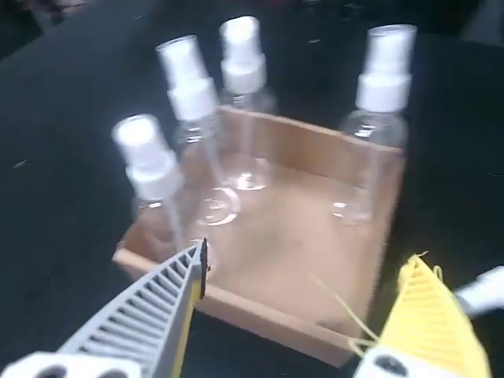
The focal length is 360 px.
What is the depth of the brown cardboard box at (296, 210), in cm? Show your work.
Actual span ≈ 17.4 cm
Endpoints: (266, 337), (317, 127)
Apparent span = √((317 − 266)² + (337 − 127)²) = 216 px
Distance = focal length × actual span / apparent span = 360 × 17.4 / 216 = 29.0 cm
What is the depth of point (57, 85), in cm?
47.2
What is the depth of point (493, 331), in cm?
25.1
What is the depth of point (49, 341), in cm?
28.1
